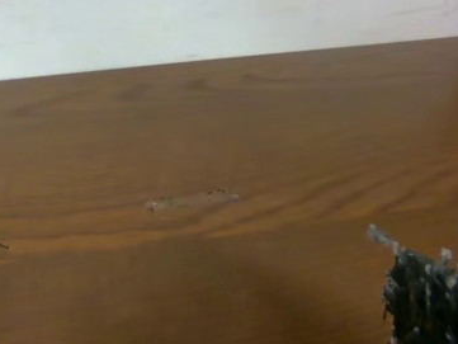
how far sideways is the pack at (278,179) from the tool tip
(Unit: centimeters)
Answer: I don't see any pack in this image.
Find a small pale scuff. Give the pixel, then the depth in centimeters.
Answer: (190,198), 36.1 cm
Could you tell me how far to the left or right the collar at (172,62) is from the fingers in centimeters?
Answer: The camera can't see the collar from here.
